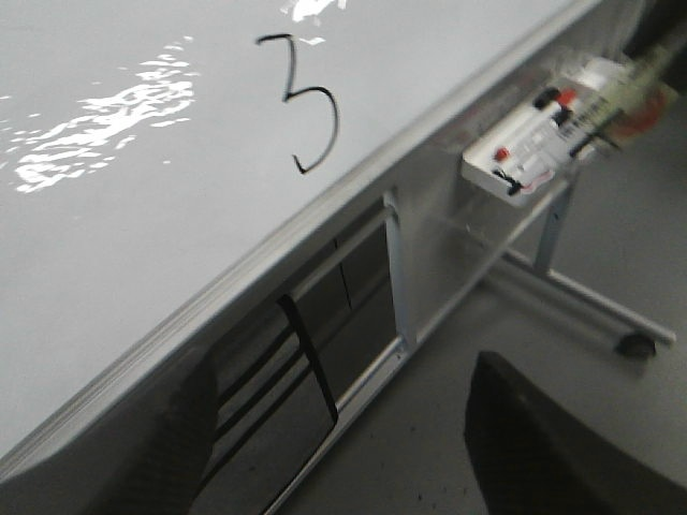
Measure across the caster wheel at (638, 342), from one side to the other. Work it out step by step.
True span ≈ 5.8 cm
Edges: (631, 358), (643, 334)
Span in pixels = sqrt((643 - 631)^2 + (358 - 334)^2) = 27 px
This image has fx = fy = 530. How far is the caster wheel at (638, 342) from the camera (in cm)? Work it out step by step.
Distance = focal length * true span / span in pixels = 530 * 5.8 / 27 = 113.9 cm
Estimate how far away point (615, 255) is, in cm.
127.2
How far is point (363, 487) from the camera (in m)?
1.001
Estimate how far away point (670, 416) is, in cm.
101.7
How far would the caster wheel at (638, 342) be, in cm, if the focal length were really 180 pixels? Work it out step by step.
Distance = focal length * true span / span in pixels = 180 * 5.8 / 27 = 38.7 cm
